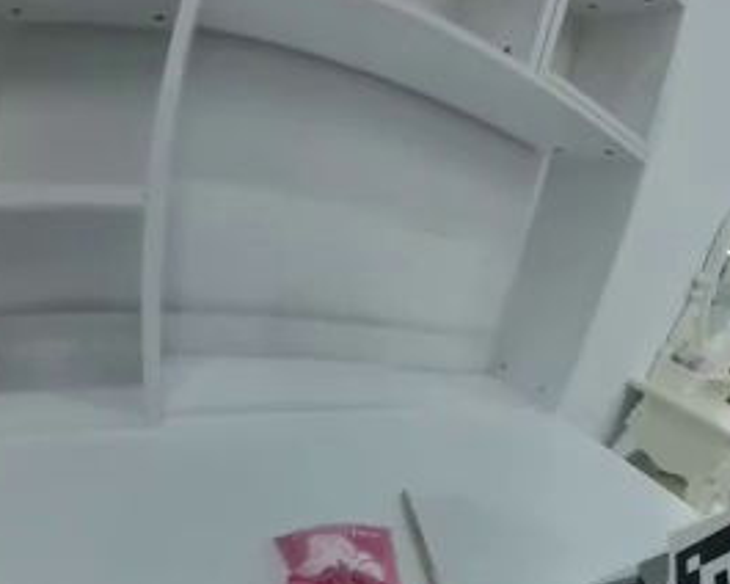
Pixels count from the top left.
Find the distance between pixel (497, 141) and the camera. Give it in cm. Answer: Around 84.3 cm
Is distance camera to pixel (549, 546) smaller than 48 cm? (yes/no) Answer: Yes
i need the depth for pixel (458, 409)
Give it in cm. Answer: Around 68.1 cm
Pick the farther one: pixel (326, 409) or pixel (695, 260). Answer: Pixel (695, 260)
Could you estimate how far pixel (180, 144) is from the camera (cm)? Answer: Around 65.3 cm
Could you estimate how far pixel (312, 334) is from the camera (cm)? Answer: Around 78.4 cm
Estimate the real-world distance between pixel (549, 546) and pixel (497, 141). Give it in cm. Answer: Around 75.7 cm
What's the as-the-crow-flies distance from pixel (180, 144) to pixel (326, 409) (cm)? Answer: Around 45.5 cm
